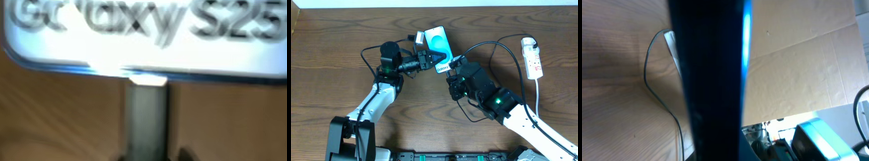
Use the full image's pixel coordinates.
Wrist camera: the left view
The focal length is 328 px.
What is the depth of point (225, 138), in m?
0.28
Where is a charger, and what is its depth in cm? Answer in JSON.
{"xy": [147, 119], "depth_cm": 8.1}
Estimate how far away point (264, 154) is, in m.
0.27
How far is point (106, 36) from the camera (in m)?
0.07
